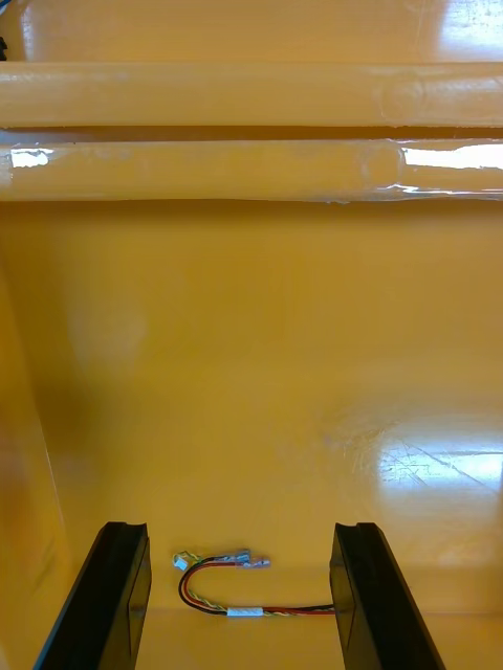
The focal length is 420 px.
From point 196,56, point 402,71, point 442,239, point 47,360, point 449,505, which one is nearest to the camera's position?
point 402,71

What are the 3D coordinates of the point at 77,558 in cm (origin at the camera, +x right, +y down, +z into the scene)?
(-10.4, 14.1, 25.7)

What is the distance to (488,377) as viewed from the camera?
0.683ft

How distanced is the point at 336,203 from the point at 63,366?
15.3 cm

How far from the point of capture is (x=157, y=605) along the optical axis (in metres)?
0.27

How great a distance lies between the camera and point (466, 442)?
0.22m

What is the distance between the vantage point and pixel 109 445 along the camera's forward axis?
0.742ft

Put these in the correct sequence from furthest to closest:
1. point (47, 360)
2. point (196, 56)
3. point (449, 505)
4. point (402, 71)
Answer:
point (449, 505) → point (47, 360) → point (196, 56) → point (402, 71)

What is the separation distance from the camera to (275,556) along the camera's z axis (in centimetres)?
25.6

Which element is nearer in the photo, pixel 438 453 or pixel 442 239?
pixel 442 239

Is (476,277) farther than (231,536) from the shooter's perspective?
No

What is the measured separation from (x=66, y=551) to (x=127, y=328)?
15.3cm

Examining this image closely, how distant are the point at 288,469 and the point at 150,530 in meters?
0.09

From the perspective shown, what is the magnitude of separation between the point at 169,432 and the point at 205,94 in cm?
16.6

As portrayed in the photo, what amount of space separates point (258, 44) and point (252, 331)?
118 millimetres

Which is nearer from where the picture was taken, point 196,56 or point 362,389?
point 196,56

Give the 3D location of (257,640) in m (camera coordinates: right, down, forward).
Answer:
(0.009, 0.195, 0.260)

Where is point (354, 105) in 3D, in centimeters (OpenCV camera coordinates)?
(2.9, -6.0, 10.7)

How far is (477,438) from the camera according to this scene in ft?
0.73

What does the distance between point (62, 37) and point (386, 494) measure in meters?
0.27

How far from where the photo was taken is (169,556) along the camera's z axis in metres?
0.26

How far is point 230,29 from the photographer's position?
155 mm

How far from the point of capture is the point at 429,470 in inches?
9.06
